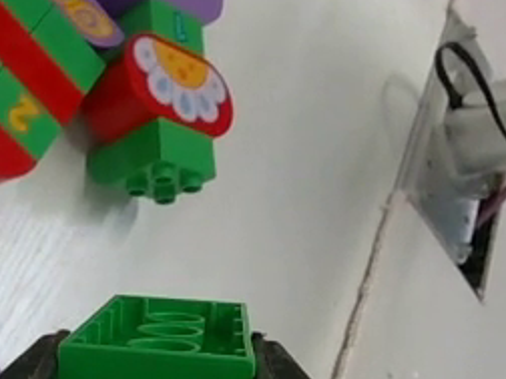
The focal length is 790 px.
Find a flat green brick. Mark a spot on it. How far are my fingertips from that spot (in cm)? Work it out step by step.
Where the fingertips would meet: at (160, 357), depth ≈ 14.9 cm
Flat green brick: at (155, 355), depth ≈ 12.6 cm
Forward = object depth - fingertip depth = 12.6 - 14.9 = -2.3 cm
Right of the fingertips ≈ 0.0 cm
Down from the fingertips ≈ -0.3 cm
Total distance = √(forward² + right² + down²) = √((-2.3)² + 0.0² + (-0.3)²) = 2.3 cm
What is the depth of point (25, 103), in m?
0.29
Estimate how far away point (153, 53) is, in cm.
32.2
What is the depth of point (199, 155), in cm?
32.7
